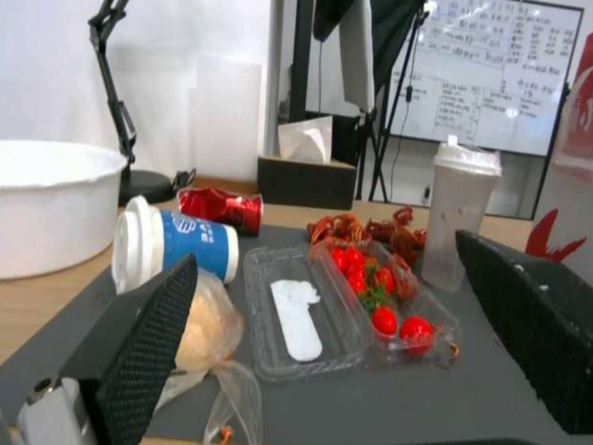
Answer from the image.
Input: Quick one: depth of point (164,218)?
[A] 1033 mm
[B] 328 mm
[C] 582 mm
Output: B
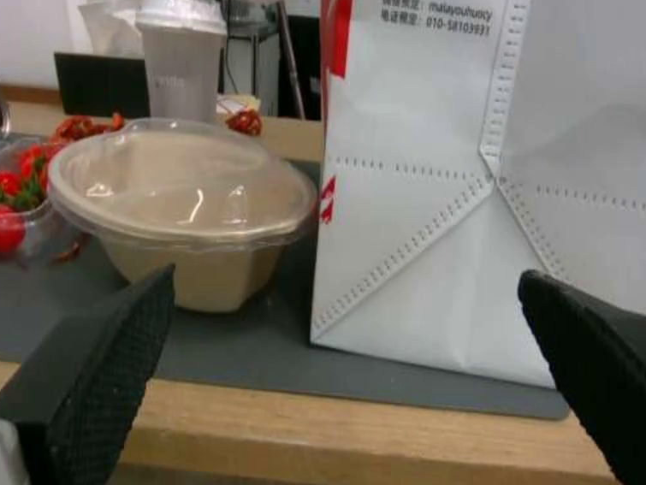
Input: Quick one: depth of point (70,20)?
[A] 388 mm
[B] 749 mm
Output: B
